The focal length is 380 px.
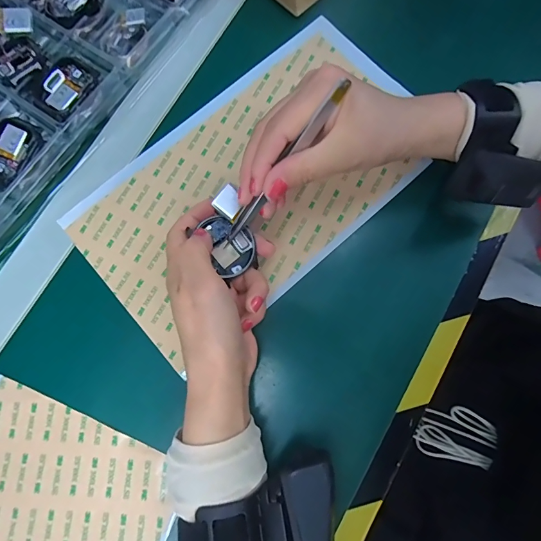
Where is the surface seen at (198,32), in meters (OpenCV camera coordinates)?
(-0.067, -0.223, 0.360)

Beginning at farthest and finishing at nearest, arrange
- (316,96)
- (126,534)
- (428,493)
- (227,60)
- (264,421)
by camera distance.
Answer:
(227,60) > (428,493) > (264,421) > (126,534) > (316,96)

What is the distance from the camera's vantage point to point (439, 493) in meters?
0.354

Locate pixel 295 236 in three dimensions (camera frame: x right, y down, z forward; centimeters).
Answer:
(2.1, -2.7, 31.1)

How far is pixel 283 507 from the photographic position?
22.5 cm

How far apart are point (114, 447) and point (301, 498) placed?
0.144m

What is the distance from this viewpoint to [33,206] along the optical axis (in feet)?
1.102

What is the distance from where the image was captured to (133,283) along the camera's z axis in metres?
0.307

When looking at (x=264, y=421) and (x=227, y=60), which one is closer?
(x=264, y=421)

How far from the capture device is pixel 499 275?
3.494ft

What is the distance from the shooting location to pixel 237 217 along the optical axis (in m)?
0.266

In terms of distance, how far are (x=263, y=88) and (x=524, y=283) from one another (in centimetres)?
101.7

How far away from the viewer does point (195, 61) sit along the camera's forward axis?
366mm

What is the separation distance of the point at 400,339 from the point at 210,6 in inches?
14.68

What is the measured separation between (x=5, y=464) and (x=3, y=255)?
0.533 ft

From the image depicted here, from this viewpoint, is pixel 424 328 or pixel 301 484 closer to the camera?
pixel 301 484

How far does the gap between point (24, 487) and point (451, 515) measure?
353 mm

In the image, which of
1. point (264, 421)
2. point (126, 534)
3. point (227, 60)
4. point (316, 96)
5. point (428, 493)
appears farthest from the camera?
point (227, 60)

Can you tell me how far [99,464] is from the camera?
0.280 metres

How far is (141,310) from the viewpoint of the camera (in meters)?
0.303

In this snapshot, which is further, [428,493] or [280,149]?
[428,493]

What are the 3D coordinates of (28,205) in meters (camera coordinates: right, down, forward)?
(-0.207, -0.055, 0.329)

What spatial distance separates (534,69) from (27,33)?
0.548 meters
